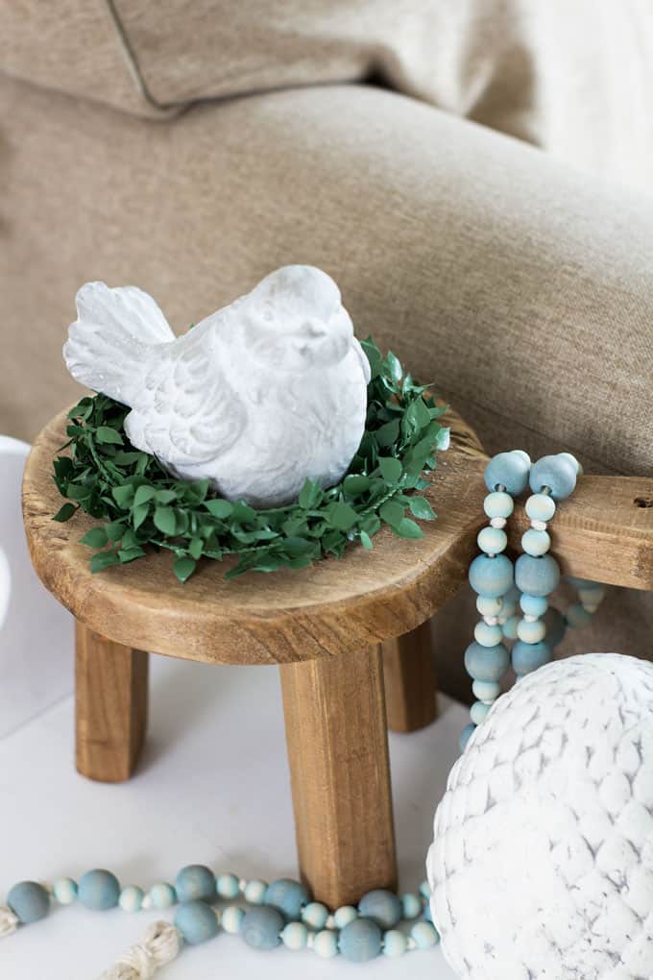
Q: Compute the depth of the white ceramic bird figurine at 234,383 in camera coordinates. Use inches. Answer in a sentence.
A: From the lens, the white ceramic bird figurine at 234,383 is about 27.6 in away.
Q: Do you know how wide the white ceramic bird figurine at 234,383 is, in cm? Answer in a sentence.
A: The white ceramic bird figurine at 234,383 is roughly 13.0 cm across.
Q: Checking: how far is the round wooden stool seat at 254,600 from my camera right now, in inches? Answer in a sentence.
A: The round wooden stool seat at 254,600 lies at roughly 27.2 in from the camera.
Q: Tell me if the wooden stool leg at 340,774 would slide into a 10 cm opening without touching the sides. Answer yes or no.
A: Yes
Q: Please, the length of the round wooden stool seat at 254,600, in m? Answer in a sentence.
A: The longest measurement of the round wooden stool seat at 254,600 is around 0.176 m.
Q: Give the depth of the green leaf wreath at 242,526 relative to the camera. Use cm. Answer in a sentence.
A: The estimated depth of the green leaf wreath at 242,526 from the camera is 70.5 cm.
